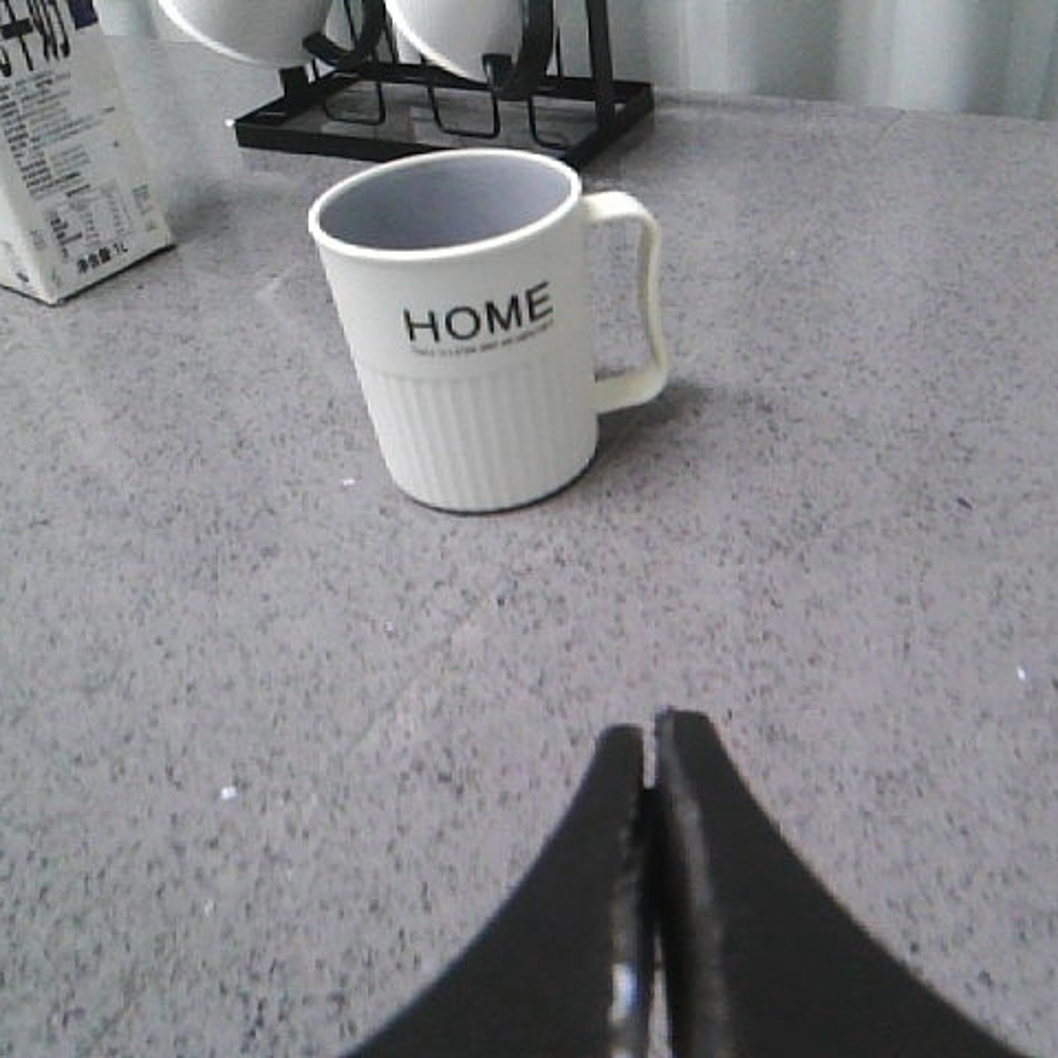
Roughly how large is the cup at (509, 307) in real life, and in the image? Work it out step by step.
Actual span: about 11.2 cm
Endpoints: (459, 150), (566, 483)
Apparent span = sqrt((566 - 459)^2 + (483 - 150)^2) = 350 px
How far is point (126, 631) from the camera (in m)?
0.324
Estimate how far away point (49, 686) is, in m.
0.309
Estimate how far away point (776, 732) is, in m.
0.277
